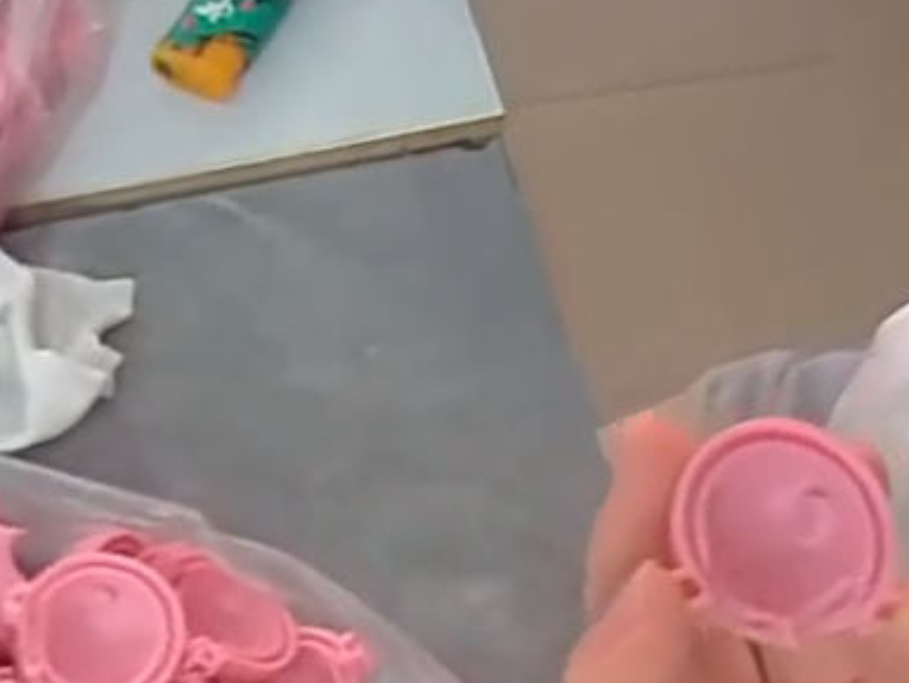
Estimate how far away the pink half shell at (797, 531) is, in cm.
17.8
